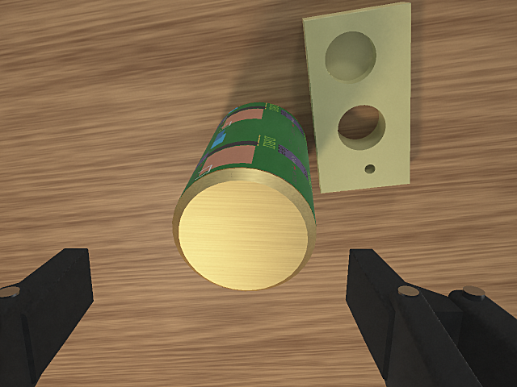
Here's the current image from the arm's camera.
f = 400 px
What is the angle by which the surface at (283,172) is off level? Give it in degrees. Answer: 90°
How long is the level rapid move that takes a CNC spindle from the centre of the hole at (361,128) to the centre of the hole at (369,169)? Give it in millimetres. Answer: 29 mm
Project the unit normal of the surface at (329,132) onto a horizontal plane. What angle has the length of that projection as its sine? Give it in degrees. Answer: 0°
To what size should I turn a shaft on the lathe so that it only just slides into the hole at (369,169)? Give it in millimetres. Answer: 7 mm
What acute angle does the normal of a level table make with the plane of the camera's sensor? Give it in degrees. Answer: 63°
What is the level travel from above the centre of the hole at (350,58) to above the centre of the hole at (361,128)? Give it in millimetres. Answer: 44 mm
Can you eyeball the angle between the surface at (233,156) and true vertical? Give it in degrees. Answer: 0°
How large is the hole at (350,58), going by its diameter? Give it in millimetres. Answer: 30 mm
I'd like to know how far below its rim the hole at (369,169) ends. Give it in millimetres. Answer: 8 mm
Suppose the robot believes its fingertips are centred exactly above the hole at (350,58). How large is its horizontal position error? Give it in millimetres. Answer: 70 mm
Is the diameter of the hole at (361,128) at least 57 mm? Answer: no
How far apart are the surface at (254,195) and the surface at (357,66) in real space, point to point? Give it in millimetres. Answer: 129 mm
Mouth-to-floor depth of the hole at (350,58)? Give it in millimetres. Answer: 11 mm
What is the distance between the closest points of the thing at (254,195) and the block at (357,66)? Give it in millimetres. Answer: 6 mm
